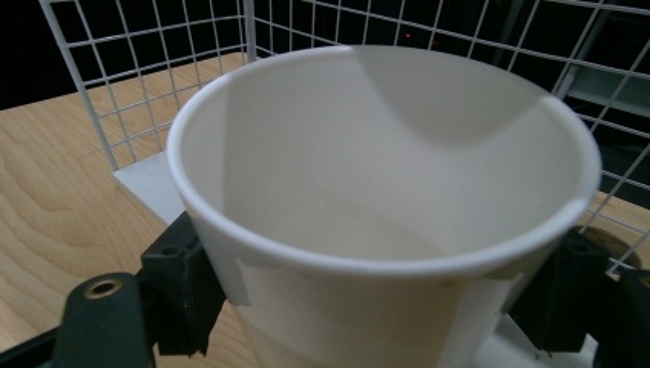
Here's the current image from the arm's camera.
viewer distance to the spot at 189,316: 6.7 cm.
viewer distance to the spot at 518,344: 17.6 cm.
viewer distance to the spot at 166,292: 6.6 cm.
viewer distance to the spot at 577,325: 6.9 cm.
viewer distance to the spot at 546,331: 7.0 cm.
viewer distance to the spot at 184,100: 41.0 cm.
